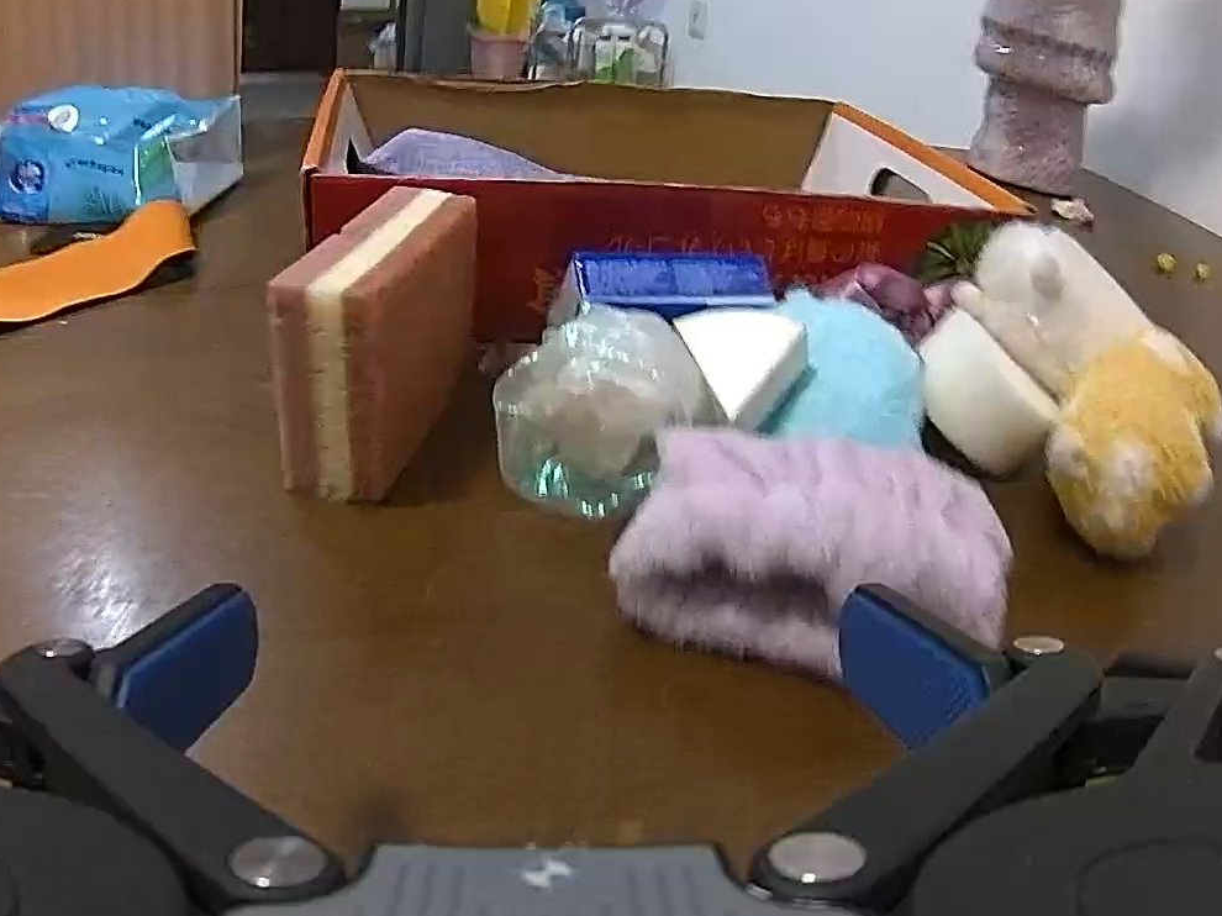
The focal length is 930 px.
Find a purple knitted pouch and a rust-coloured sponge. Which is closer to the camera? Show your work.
Purple knitted pouch: at (751, 542), depth ≈ 20.6 cm
Rust-coloured sponge: at (373, 314), depth ≈ 25.0 cm
Comparison: 20.6 < 25.0
Closer to the camera: purple knitted pouch
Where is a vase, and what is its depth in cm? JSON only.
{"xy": [1046, 52], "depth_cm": 67.7}
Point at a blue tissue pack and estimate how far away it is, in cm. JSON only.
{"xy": [78, 157], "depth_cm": 44.8}
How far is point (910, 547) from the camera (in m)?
0.205
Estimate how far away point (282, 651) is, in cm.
21.6
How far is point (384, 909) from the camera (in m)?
0.054
